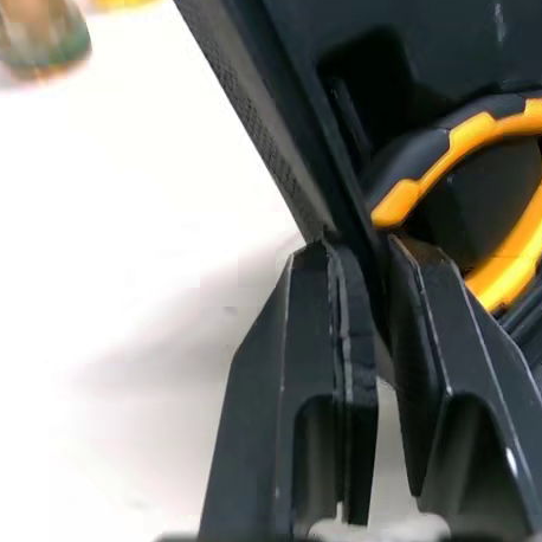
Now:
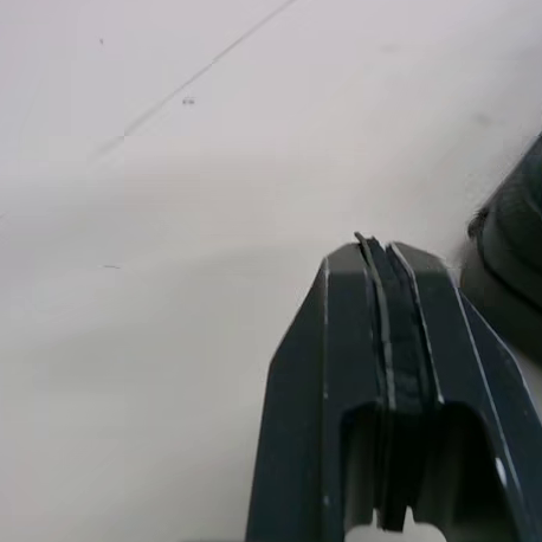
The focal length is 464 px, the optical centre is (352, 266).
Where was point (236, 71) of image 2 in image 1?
[274, 271]
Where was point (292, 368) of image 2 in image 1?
on the gripper
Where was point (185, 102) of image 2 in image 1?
[222, 303]
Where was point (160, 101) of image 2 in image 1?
[202, 299]
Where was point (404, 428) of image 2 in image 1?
on the gripper
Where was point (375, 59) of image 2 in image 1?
hidden
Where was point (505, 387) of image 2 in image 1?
on the gripper
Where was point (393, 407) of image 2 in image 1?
on the gripper
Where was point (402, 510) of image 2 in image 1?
on the gripper
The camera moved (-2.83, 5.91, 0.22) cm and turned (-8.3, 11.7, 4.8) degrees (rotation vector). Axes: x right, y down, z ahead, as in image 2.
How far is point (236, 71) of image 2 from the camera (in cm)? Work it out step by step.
Same point in image 1: (274, 271)
Lens distortion: small
Corrected for the turn = (274, 271) rotated by (8.3, -11.7, -4.8) degrees = (168, 213)
Shift in y = 213 - 71 = 142 px
Pixels from centre = 213 - 266 = -53 px
Depth = (focal length × move down - pixels from centre × move ahead) / shift = (464 × 5.91 - (-53) × 0.22) / 142 = (2742.24 - (-11.66)) / 142 = 2753.9 / 142 = 19.4 cm
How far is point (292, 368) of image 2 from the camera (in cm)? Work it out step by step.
Same point in image 1: it moves with the camera, so can't triangulate
Estimated depth ≈ 6.0 cm
